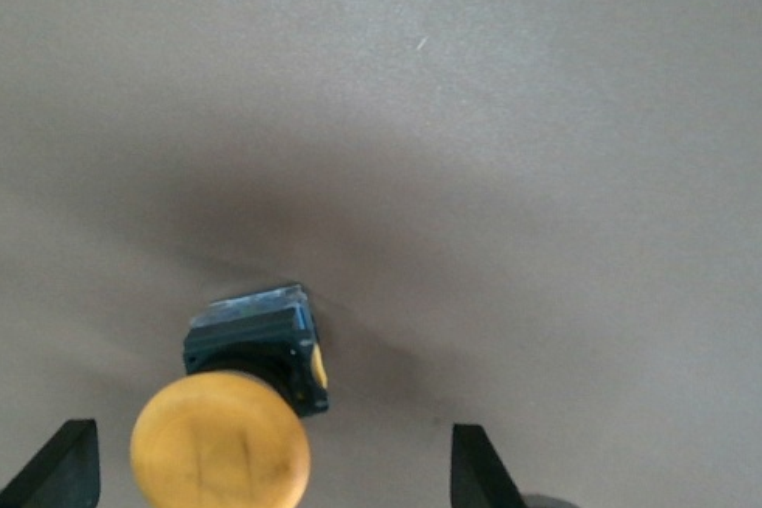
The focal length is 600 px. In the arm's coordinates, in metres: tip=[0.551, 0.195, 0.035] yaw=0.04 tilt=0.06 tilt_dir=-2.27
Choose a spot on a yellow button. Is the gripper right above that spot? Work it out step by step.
Yellow button: at (218, 443)
Going straight down, the gripper lands at: (280, 438)
Error right in the picture ≈ -0.009 m
Error up in the picture ≈ 0.018 m
Picture right, in the arm's axes = (cos(yaw), sin(yaw)) = (cos(0.04), sin(0.04)) = (0.999, 0.040)
Picture up, in the arm's axes = (-sin(yaw), cos(yaw)) = (-0.040, 0.999)
Move = error right * picture right + error up * picture up = -0.009 * (0.999, 0.040) + 0.018 * (-0.040, 0.999) = (-0.010, 0.018) m
Goal = tip + move = (0.551, 0.195) + (-0.010, 0.018) = (0.541, 0.213) m
Distance to move = sqrt((-0.010)^2 + 0.018^2) = 0.021 m
Lined up (within 0.02 m)? 0.021 >= 0.02, so no
